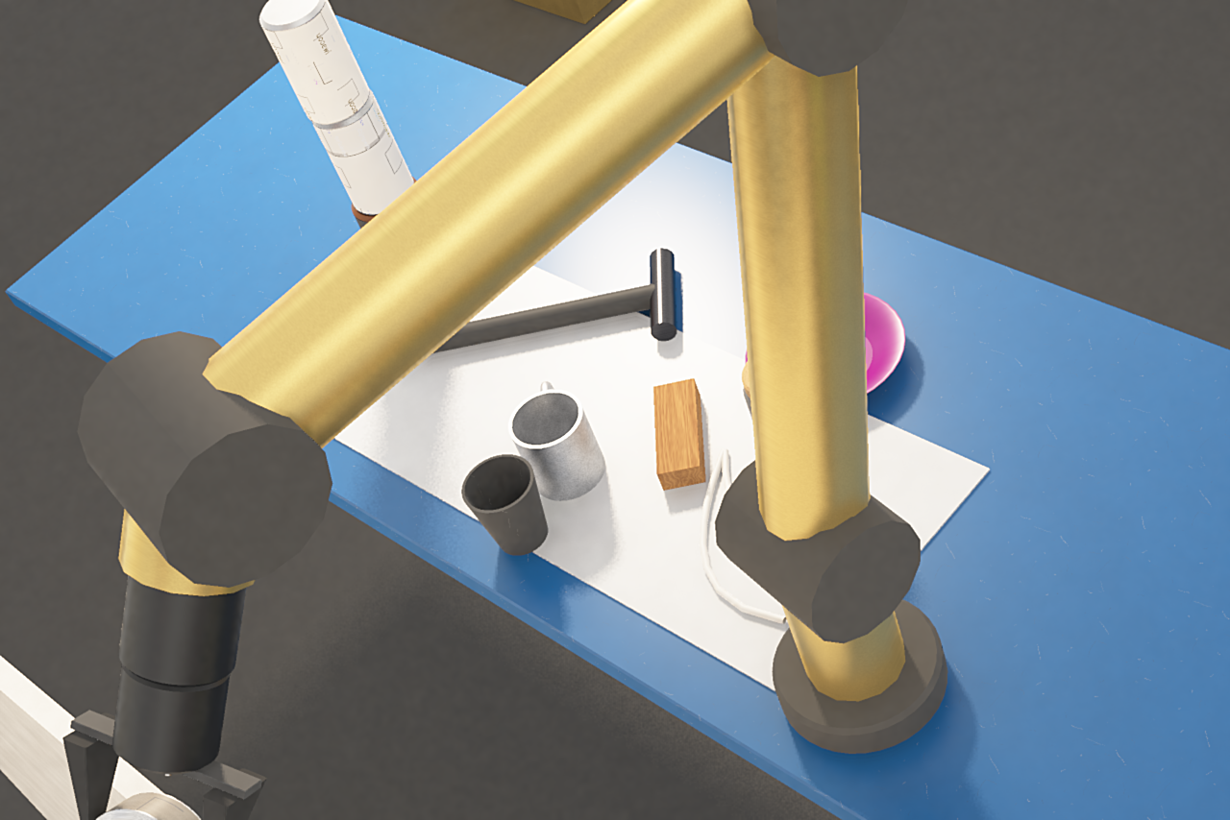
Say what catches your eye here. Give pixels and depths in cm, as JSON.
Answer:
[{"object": "can", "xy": [315, 59], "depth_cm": 184.0}, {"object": "cup", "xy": [506, 502], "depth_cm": 183.5}]

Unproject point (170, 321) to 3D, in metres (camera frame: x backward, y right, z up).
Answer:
(-2.206, -0.502, 0.100)

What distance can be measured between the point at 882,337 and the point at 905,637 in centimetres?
37.0

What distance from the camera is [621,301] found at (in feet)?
6.50

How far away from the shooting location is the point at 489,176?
3.687ft

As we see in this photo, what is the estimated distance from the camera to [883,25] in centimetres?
117.1

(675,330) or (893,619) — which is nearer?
(893,619)

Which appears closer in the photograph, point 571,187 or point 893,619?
point 571,187

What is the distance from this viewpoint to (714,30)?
1.13 m

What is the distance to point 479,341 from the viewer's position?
2018 mm

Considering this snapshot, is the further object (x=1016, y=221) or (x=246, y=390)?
(x=1016, y=221)

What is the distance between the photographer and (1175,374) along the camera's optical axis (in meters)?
1.75

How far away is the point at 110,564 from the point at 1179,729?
6.940 ft

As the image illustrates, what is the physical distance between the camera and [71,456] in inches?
134.49

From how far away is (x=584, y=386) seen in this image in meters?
1.95

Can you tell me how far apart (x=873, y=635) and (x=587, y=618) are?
12.72 inches

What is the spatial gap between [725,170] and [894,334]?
0.35m

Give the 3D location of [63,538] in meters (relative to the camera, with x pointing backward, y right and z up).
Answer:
(-3.280, -0.925, -0.215)
